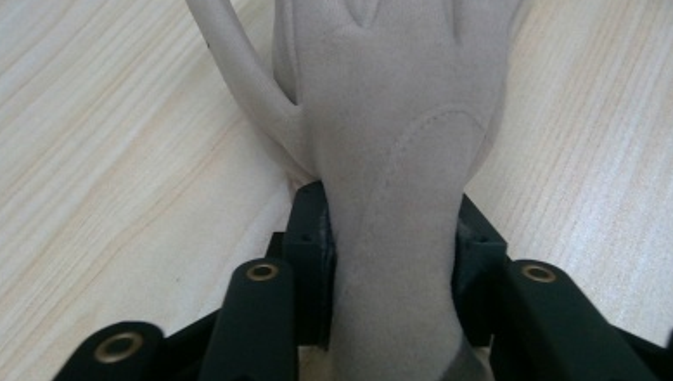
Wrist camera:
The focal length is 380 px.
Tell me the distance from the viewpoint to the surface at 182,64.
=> It's about 15.2 cm away.
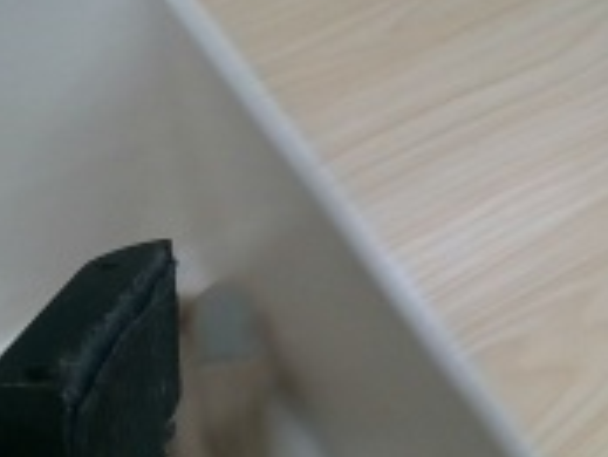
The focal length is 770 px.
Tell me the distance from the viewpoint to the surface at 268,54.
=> It's about 37.1 cm away.
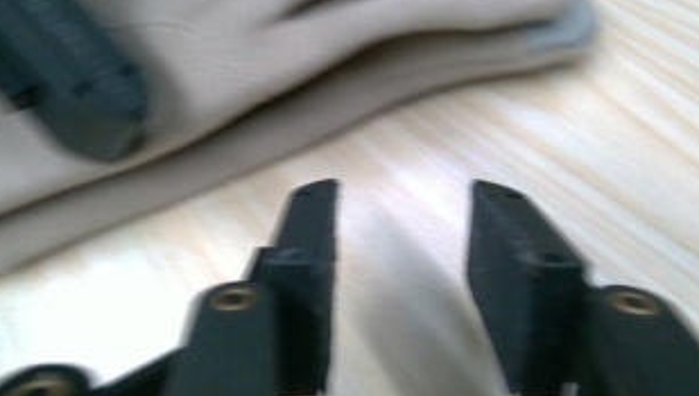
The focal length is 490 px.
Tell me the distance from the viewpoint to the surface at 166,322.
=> It's about 12.5 cm away.
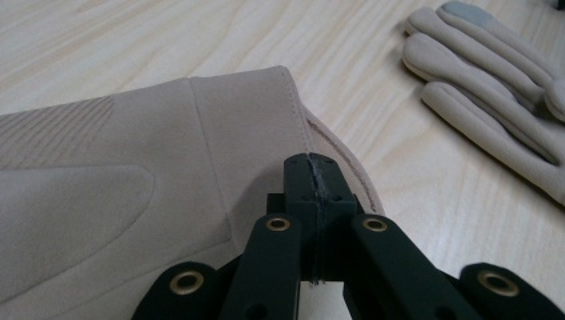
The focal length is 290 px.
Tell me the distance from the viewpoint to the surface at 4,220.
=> It's about 8.1 cm away.
